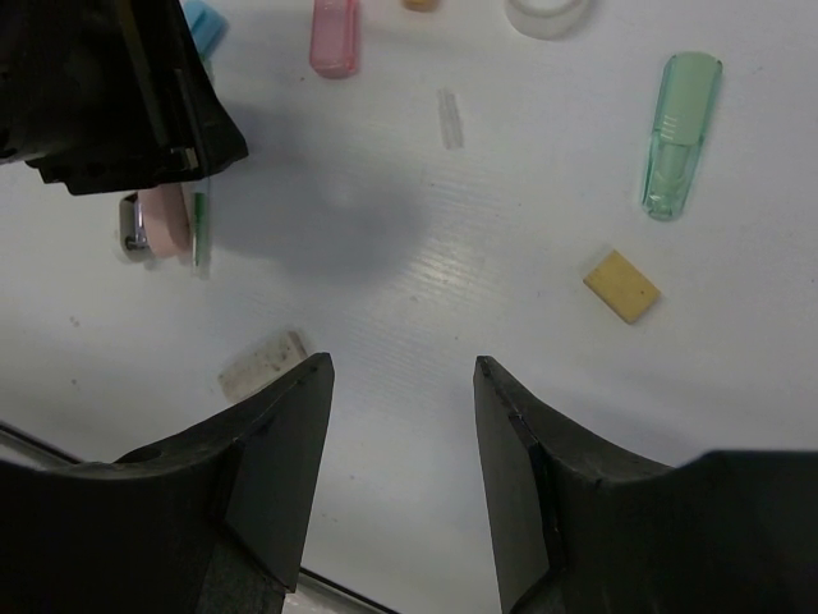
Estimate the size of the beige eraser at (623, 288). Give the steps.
Actual size ≈ 3.3 cm
Edge pixels: (598, 264), (646, 310)
Apparent size = √((646 − 598)² + (310 − 264)²) = 66 px
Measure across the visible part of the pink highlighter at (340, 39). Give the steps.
Actual size ≈ 2.7 cm
Edge pixels: (312, 39), (357, 39)
Apparent size = 357 − 312 = 45 px
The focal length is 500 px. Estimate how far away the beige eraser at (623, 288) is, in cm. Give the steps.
Depth = focal length × actual size ÷ apparent size = 500 × 3.3 ÷ 66 = 25.0 cm
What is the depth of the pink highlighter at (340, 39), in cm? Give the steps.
Depth = focal length × actual size ÷ apparent size = 500 × 2.7 ÷ 45 = 30.0 cm
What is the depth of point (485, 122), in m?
0.286
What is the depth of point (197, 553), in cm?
6.4
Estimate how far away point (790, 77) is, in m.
0.255
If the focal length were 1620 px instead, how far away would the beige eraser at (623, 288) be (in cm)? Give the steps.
Depth = focal length × actual size ÷ apparent size = 1620 × 3.3 ÷ 66 = 81.0 cm
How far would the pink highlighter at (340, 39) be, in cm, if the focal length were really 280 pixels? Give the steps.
Depth = focal length × actual size ÷ apparent size = 280 × 2.7 ÷ 45 = 16.8 cm
